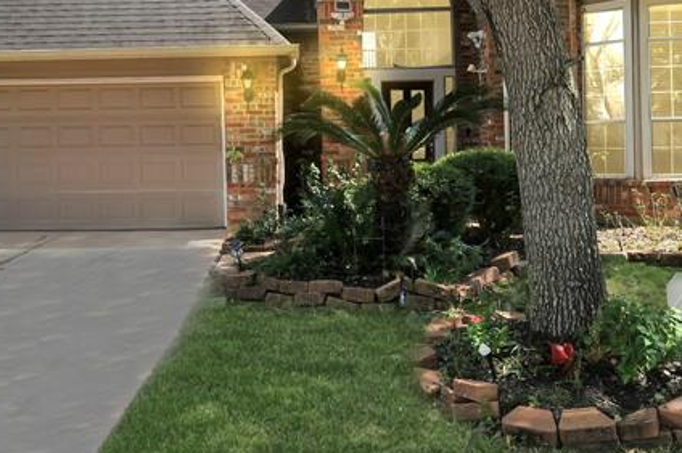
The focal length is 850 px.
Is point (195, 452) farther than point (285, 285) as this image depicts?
No

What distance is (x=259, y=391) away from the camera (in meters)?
5.25

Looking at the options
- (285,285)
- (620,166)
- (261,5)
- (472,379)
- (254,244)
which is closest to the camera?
(472,379)

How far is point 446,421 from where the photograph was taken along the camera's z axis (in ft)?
15.7

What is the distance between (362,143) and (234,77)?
473 cm

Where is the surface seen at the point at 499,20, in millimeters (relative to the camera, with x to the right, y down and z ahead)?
(1020, -1342, 5461)

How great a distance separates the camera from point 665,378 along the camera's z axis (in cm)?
504

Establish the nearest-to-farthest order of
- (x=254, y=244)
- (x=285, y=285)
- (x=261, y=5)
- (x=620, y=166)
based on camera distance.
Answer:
(x=285, y=285) → (x=254, y=244) → (x=620, y=166) → (x=261, y=5)

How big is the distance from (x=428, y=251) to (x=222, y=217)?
5.61 m

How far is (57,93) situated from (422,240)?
7.17 meters

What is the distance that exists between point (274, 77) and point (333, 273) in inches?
197

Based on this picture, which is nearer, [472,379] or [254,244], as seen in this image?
[472,379]

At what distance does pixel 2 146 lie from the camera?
12.9m

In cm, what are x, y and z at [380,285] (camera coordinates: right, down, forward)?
(34, 51, 782)

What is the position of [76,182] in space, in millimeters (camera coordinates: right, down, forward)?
(-4124, -694, 13014)

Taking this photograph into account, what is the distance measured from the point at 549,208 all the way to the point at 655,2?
7.23 meters

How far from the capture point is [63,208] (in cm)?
1305

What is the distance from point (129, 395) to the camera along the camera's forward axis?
531 centimetres

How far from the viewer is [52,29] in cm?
1208

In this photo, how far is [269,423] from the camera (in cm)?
474

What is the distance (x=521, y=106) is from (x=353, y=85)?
7.01m

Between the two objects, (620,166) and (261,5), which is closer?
(620,166)

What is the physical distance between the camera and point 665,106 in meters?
11.6
